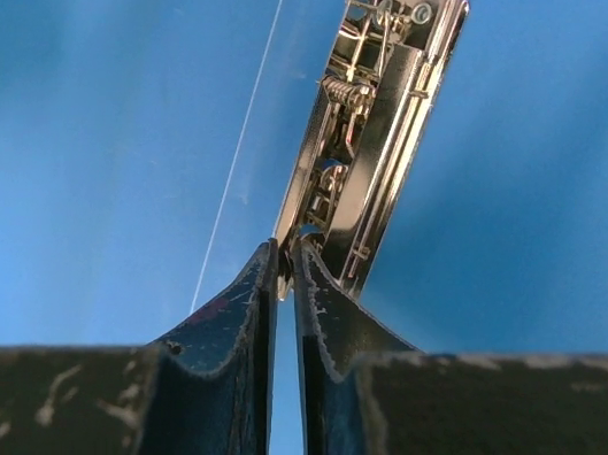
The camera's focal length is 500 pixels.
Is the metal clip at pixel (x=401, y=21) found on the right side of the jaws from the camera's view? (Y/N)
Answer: Y.
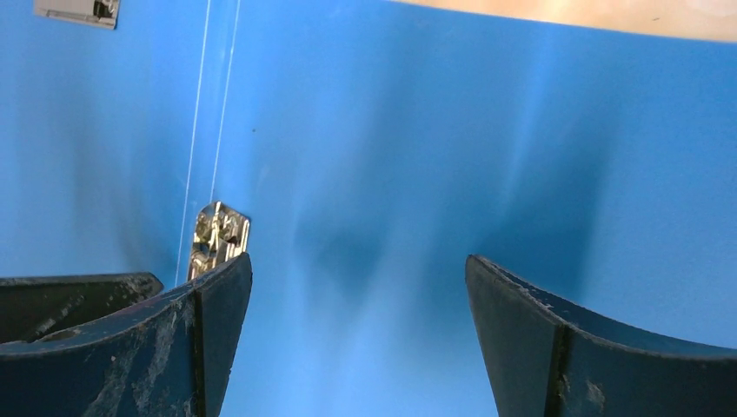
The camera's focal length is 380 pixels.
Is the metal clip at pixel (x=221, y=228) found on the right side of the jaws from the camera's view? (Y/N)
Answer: N.
